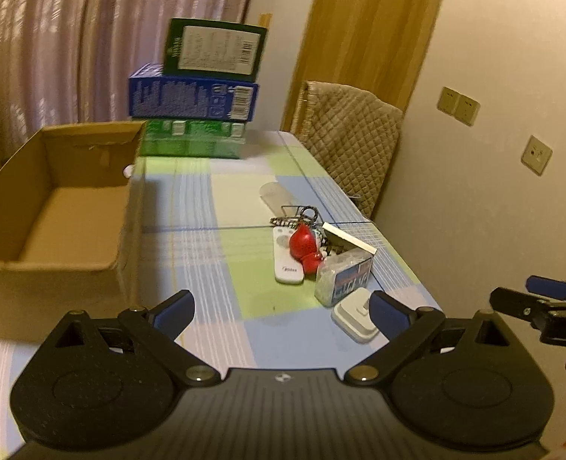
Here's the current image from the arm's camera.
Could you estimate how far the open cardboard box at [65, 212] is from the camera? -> 37.2 cm
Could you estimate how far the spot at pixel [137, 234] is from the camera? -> 33.5 cm
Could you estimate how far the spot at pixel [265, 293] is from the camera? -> 36.5 cm
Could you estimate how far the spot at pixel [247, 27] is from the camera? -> 44.9 cm
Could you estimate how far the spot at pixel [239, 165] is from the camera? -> 62.7 cm
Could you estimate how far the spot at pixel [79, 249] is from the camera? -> 32.9 cm
